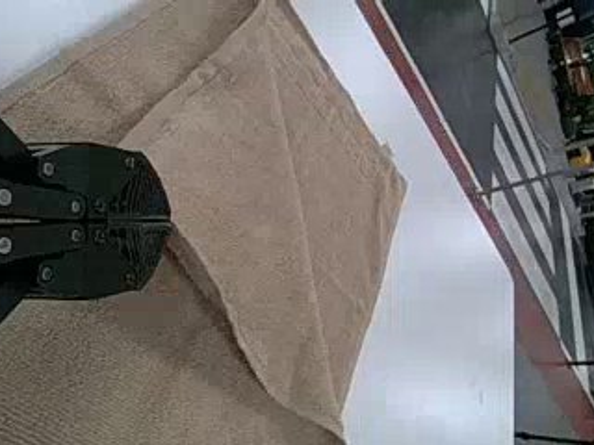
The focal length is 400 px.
Query: Between the point at column 464, row 178 and the point at column 481, row 149, which is further from where the shot was taken?
Result: the point at column 481, row 149
Query: farther from camera: the point at column 550, row 362 or the point at column 175, row 60?
Result: the point at column 550, row 362
Query: Estimate the distance from the camera to the point at column 318, row 171. A rough figure will do.
Result: 0.4 metres
